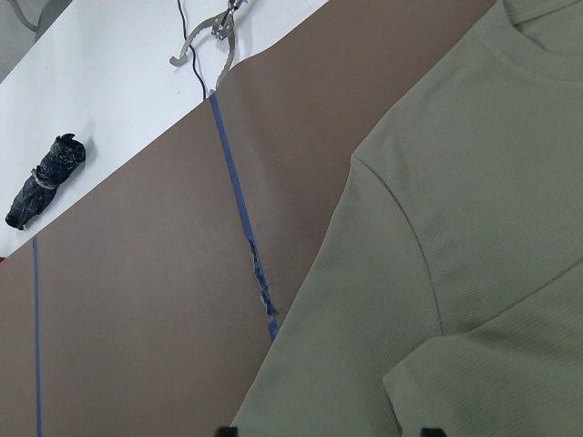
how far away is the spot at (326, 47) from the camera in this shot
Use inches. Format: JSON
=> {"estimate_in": 17.1}
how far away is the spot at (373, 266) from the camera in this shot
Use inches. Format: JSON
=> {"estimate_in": 13.9}
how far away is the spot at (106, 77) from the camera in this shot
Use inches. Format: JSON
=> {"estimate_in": 34.5}
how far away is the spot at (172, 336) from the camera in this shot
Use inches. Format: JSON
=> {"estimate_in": 18.1}
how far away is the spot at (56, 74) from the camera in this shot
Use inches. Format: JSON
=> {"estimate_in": 39.8}
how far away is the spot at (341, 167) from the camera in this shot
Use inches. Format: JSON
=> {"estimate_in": 15.5}
